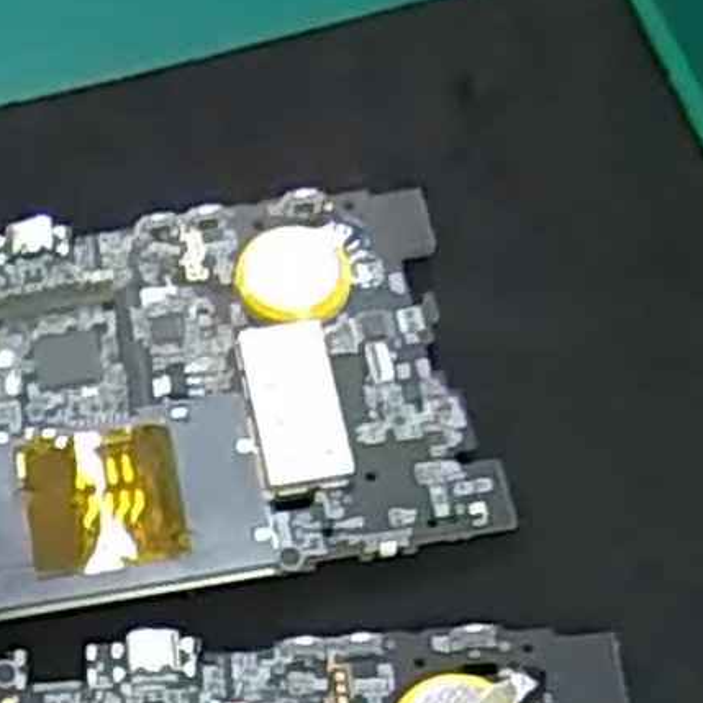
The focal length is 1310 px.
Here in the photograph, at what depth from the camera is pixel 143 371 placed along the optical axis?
224 millimetres

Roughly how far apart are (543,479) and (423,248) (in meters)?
0.048

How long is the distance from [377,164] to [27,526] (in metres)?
0.095

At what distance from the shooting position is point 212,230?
0.239 metres

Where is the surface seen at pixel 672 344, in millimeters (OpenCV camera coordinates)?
(53, 0, 231)

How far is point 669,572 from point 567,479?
0.073ft

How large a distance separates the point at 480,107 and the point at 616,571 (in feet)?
0.318

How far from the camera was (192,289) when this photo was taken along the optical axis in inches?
9.18

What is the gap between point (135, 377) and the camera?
0.224 m

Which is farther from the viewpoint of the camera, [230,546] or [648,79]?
[648,79]

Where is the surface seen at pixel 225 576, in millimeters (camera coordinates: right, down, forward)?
(-20, 35, 205)

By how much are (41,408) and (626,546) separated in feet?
0.323

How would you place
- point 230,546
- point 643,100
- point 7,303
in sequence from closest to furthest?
point 230,546 → point 7,303 → point 643,100

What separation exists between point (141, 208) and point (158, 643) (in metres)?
0.083

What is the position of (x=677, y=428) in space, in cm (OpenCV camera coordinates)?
(5.3, 1.3, 22.4)

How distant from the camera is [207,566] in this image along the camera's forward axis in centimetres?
20.4

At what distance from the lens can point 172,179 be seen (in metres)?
0.242

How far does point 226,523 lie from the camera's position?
209mm

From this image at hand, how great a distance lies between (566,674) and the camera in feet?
0.661

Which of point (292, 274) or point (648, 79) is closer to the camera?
point (292, 274)

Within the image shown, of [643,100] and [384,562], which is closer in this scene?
[384,562]

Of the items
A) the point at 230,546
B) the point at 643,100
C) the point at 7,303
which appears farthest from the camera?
the point at 643,100

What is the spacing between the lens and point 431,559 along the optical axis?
0.213m
